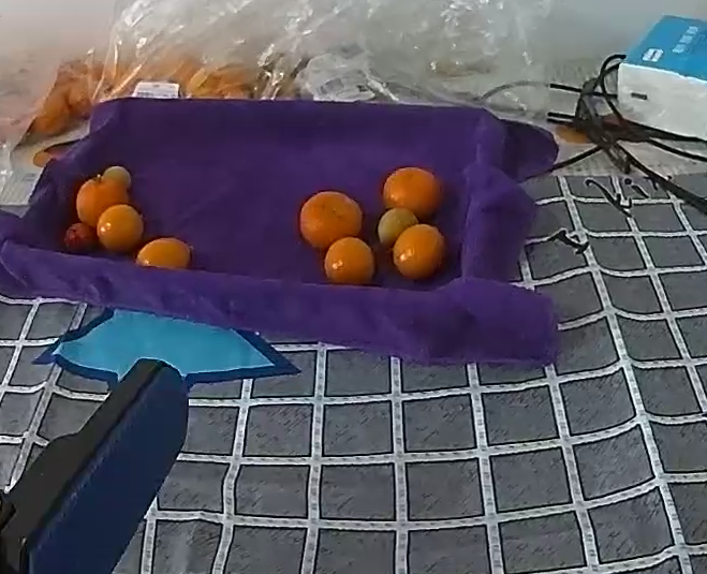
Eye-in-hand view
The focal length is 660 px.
### Which would the camera see as farther away: the surface at (624, 565) or the purple cloth tray seen at (262, 293)? Answer in JSON.
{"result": "purple cloth tray seen at (262, 293)"}

### I'd like to know which is nearer the camera: the surface at (644, 68) or the greenish fruit seen at (397, 224). Answer in JSON.
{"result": "greenish fruit seen at (397, 224)"}

### Need the farther of the surface at (80, 457) and the surface at (576, 224) from the camera. Answer in JSON.
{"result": "surface at (576, 224)"}

### Along the viewing direction, how far away is the surface at (59, 85), in centimetres? Answer in JSON.
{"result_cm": 60.4}

### Let me know the depth of the surface at (239, 425). Report lengths in centimetres. Answer in JSON.
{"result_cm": 35.9}

### Distance from the greenish fruit seen at (397, 224) to the purple cloth tray seen at (262, 293), in centimetres? Answer in JSON.
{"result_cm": 10.1}

### For this image, determine the depth of the surface at (40, 288). Report lengths in centimetres. Answer in JSON.
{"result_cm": 43.9}

